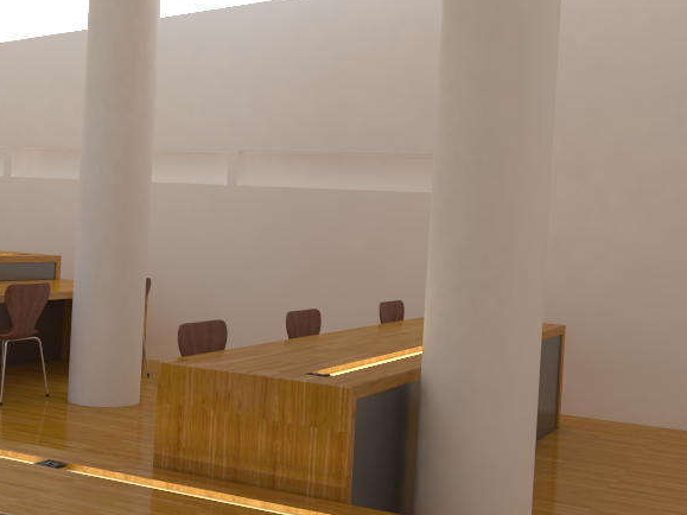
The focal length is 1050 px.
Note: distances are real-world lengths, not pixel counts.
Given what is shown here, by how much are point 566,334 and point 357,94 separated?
2178 millimetres

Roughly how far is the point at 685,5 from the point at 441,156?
341 centimetres

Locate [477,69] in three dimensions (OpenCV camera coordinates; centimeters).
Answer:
(47, -66, 372)

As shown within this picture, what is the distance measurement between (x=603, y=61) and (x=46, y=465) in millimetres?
4514

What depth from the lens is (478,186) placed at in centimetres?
372

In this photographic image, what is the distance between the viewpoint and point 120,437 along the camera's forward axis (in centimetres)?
528

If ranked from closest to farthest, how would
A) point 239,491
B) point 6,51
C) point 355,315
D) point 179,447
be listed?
point 239,491
point 179,447
point 355,315
point 6,51

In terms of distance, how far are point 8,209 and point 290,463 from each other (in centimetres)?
590

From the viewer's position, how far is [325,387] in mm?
3498

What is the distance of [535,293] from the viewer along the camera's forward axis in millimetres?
3799

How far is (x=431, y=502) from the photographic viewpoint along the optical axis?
3.82 meters

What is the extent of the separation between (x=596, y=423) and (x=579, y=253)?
106cm

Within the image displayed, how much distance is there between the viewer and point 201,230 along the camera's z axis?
26.0ft

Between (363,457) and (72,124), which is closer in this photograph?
(363,457)

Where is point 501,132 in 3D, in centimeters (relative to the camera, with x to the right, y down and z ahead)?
(55, -44, 371)

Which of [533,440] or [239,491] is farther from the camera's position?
[533,440]

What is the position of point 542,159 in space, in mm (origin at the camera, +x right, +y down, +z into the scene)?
(704, -348, 3780)

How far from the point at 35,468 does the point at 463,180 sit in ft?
5.92

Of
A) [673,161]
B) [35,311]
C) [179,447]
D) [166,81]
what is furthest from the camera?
[166,81]

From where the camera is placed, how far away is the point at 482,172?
3719 mm

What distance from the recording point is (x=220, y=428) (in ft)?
12.0

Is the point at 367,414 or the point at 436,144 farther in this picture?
the point at 436,144

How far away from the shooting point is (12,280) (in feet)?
24.2
